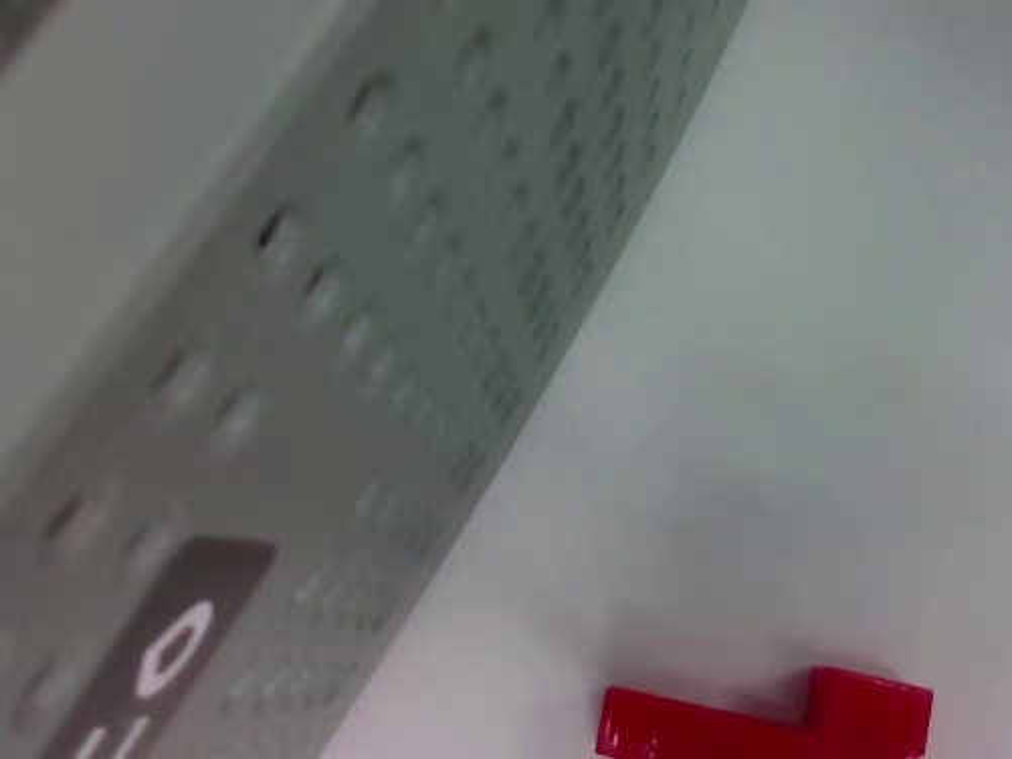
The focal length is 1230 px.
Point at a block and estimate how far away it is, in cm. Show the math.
Position in the image: (766, 725)
Edges: (600, 712), (930, 712)
Apparent size = 930 - 600 = 330 px
Real size: about 4.7 cm
Distance = focal length * real size / apparent size = 1230 * 4.7 / 330 = 17.5 cm
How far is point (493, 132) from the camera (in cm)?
10.4
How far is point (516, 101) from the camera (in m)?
0.10
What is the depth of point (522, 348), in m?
0.16
